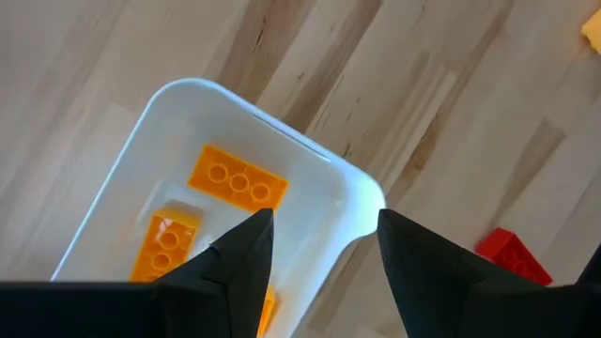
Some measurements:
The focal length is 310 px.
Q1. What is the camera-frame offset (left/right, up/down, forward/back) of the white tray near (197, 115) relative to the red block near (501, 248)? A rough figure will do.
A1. 25 cm left, 11 cm up, 4 cm back.

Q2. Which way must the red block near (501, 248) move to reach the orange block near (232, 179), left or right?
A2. Left.

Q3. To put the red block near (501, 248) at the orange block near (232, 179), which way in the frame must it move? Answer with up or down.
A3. Up.

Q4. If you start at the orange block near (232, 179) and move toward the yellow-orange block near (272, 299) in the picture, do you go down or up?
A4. Down.

